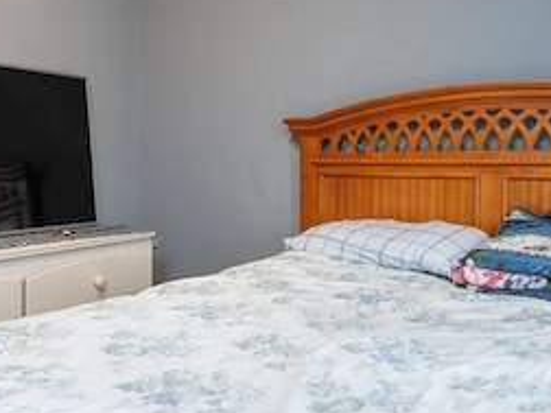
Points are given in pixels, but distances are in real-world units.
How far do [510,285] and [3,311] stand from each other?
5.70ft

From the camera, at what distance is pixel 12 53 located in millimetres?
2694

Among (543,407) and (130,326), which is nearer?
(543,407)

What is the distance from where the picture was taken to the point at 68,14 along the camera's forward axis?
9.69 ft

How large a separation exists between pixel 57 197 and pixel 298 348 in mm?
1922

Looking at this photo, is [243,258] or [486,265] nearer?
[486,265]

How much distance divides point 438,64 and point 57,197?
70.7 inches

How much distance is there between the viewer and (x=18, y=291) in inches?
91.2

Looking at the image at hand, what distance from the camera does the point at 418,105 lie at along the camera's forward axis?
2.50m

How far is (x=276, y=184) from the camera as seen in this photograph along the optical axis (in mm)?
2980

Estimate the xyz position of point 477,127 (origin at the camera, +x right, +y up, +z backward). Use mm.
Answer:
(779, 313, -2413)

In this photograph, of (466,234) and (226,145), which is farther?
(226,145)

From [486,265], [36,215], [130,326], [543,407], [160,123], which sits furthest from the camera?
[160,123]

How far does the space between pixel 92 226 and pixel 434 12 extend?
1852 mm

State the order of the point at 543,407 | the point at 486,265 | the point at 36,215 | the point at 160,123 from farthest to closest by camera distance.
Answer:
the point at 160,123 > the point at 36,215 > the point at 486,265 > the point at 543,407

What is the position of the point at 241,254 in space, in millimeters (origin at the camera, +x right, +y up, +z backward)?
(-175, -229, -3111)

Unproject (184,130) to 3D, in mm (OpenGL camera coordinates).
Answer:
(-486, 415, -3248)

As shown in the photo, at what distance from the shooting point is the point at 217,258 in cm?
319

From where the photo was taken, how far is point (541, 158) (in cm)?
226

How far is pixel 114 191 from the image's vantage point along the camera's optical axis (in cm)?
329

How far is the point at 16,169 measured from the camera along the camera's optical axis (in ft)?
8.66

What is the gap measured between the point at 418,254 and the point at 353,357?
97 cm

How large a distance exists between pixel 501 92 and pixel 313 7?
98 cm
